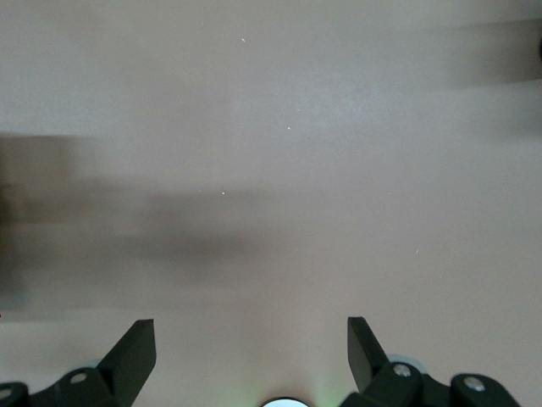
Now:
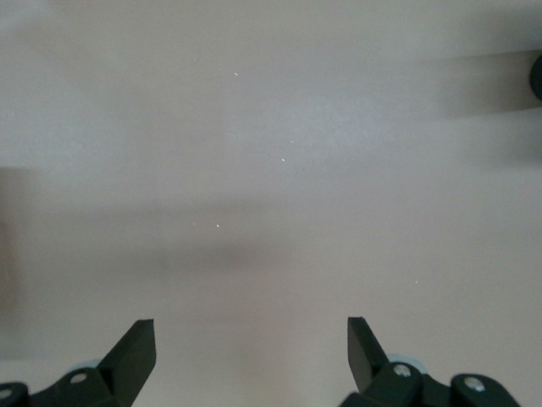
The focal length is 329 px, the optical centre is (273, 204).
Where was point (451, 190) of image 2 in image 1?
[455, 160]
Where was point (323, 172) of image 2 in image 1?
[329, 141]
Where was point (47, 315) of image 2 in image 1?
[55, 280]
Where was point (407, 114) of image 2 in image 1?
[414, 84]
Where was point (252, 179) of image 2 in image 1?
[258, 147]
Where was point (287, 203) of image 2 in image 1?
[292, 172]
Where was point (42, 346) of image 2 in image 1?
[52, 309]
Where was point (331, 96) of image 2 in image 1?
[338, 64]
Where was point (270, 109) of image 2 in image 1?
[277, 77]
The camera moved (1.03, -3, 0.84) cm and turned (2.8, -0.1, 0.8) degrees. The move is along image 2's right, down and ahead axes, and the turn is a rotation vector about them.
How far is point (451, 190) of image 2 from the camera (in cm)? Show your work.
Same point in image 1: (455, 160)
Lens distortion: small
Corrected for the turn = (455, 160) rotated by (-2.8, 0.1, -0.8) degrees = (454, 174)
Parallax in y = 174 - 190 = -16 px
Pixels from centre = 174 - 204 = -30 px
Depth = (focal length · move down - pixels from centre · move ahead) / parallax = (329 · (-3) - (-30) · 0.84) / (-16) = (-987 - (-25.2)) / (-16) = -961.8 / (-16) = 60.1 cm
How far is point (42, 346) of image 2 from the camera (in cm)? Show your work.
Same point in image 1: (52, 309)
Lens distortion: small
Corrected for the turn = (52, 309) rotated by (-2.8, 0.1, -0.8) degrees = (51, 330)
Parallax in y = 330 - 346 = -16 px
Pixels from centre = 330 - 204 = 126 px
Depth = (focal length · move down - pixels from centre · move ahead) / parallax = (329 · (-3) - 126 · 0.84) / (-16) = (-987 - 105.84) / (-16) = -1092.84 / (-16) = 68.3 cm
